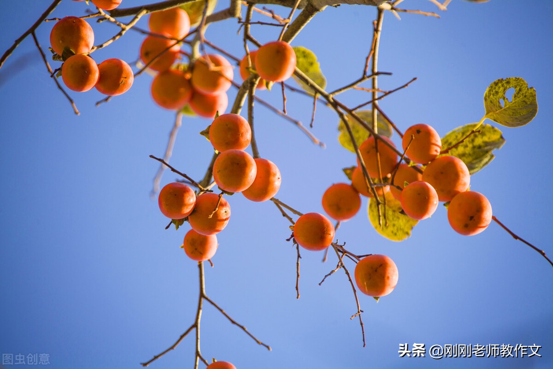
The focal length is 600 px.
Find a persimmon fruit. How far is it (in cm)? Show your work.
Location: (469, 213)
Opposite edges: (453, 228), (485, 197)
Size in the image = sqrt((485 - 453)**2 + (228 - 197)**2) = 45 px
Actual size ~ 5.0 cm
Depth = focal length * actual size / size in the image = 600 * 5.0 / 45 = 66.7 cm
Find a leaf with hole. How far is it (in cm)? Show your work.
Location: (512, 107)
Opposite edges: (484, 98), (537, 107)
Size in the image = sqrt((537 - 484)**2 + (107 - 98)**2) = 54 px
Actual size ~ 6.8 cm
Depth = focal length * actual size / size in the image = 600 * 6.8 / 54 = 75.6 cm
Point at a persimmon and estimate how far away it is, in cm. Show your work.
Location: (447, 176)
Opposite edges: (426, 167), (467, 186)
Size in the image = sqrt((467 - 426)**2 + (186 - 167)**2) = 45 px
Actual size ~ 5.2 cm
Depth = focal length * actual size / size in the image = 600 * 5.2 / 45 = 69.3 cm
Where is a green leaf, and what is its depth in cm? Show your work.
Location: (473, 145)
Opposite edges: (442, 146), (504, 143)
Size in the image = sqrt((504 - 442)**2 + (146 - 143)**2) = 62 px
Actual size ~ 7.9 cm
Depth = focal length * actual size / size in the image = 600 * 7.9 / 62 = 76.5 cm
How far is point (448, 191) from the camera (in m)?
0.693
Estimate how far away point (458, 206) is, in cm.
67.7
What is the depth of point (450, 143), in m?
0.782
